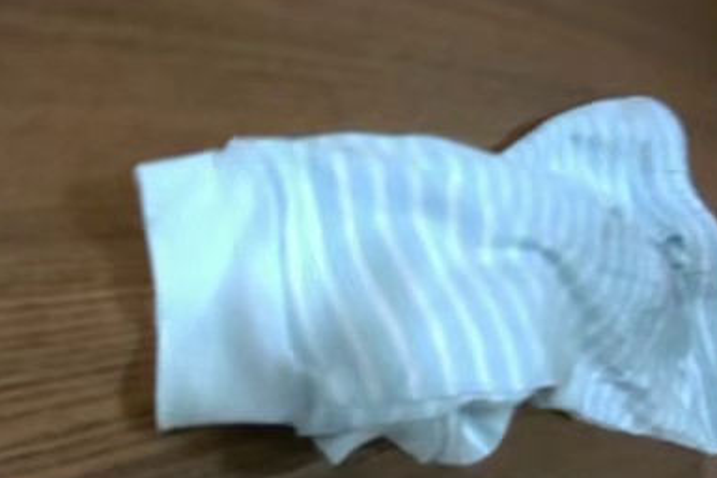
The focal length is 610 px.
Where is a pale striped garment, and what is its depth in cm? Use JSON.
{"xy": [413, 281], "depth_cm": 15.7}
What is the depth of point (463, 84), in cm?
24.0
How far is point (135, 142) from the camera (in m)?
0.15
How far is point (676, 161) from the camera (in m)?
0.27
